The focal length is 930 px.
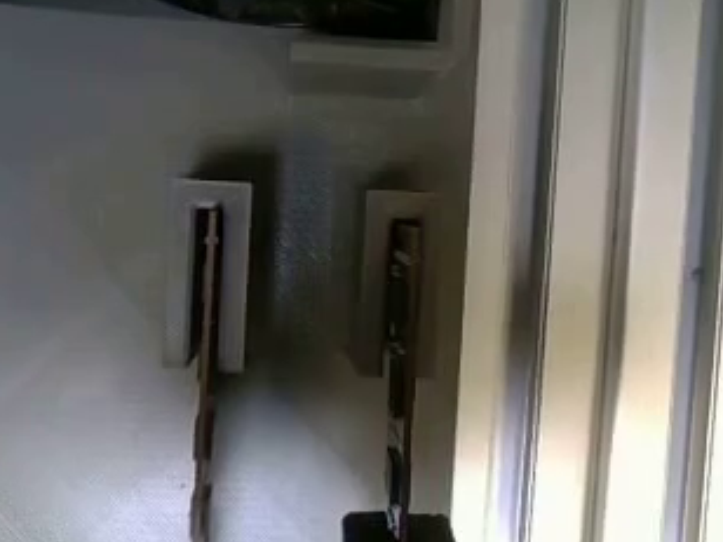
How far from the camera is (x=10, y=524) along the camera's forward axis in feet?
0.626

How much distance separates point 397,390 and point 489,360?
0.083 feet

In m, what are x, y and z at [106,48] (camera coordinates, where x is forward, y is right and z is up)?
(0.185, -0.052, 0.045)

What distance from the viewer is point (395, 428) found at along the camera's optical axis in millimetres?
190

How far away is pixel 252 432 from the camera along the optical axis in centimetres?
19.4

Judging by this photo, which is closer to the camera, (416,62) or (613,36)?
(416,62)

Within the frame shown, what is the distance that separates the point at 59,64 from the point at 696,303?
0.145m

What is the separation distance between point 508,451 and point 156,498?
7.6 cm

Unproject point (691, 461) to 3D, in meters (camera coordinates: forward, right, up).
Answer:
(0.209, 0.074, -0.042)

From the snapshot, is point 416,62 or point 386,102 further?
point 386,102

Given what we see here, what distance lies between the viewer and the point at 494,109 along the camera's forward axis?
199 mm

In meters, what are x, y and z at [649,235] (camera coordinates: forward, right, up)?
(0.205, 0.063, 0.008)

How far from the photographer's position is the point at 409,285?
18.7cm

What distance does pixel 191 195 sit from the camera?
0.176 metres

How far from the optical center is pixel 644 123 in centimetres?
20.3

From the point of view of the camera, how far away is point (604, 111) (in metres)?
0.202

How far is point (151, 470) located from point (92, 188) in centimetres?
5.9

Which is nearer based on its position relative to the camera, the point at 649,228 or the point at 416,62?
the point at 416,62

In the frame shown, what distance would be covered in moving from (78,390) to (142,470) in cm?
2.1

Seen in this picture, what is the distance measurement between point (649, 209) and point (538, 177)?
26mm

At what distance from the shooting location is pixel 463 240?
19.8cm
